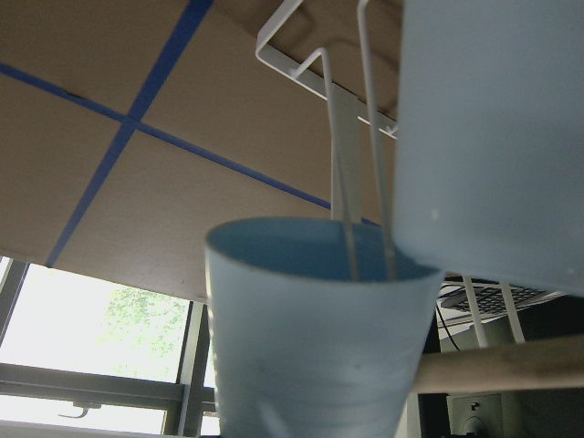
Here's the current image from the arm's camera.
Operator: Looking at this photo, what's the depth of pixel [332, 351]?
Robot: 10 cm
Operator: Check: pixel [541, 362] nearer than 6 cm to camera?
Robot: Nope
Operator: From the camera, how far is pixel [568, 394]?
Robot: 45 cm
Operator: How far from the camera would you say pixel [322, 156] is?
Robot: 32 cm
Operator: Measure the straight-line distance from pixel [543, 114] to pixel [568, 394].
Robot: 50 cm
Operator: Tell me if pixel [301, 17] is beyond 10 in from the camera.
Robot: Nope
